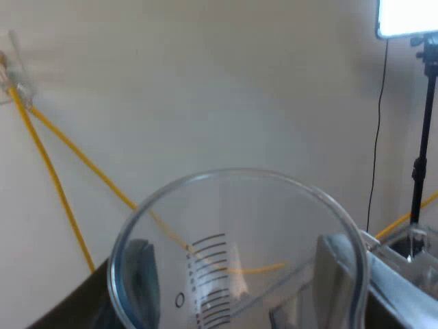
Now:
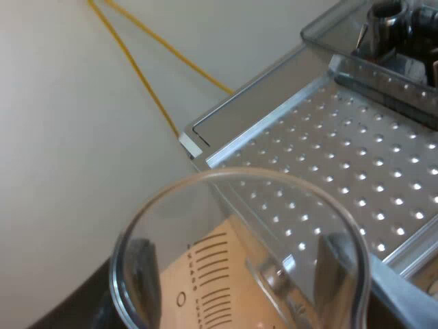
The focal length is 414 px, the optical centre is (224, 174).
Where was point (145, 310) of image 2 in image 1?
on the gripper
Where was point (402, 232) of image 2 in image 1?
out of view
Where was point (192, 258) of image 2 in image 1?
moved
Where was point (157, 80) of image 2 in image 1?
[90, 215]
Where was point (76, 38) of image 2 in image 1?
[1, 156]
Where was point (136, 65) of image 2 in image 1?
[68, 196]
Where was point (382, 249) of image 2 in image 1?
out of view
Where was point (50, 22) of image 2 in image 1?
out of view
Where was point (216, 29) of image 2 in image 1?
[171, 172]
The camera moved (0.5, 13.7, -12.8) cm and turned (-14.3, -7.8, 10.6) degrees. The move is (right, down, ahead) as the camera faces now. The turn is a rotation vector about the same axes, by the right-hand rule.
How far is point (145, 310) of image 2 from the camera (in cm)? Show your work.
In image 1: it moves with the camera, so can't triangulate
Estimated depth ≈ 10.7 cm
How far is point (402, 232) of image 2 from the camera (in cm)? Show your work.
In image 1: out of view, so can't triangulate
Estimated depth ≈ 27.5 cm
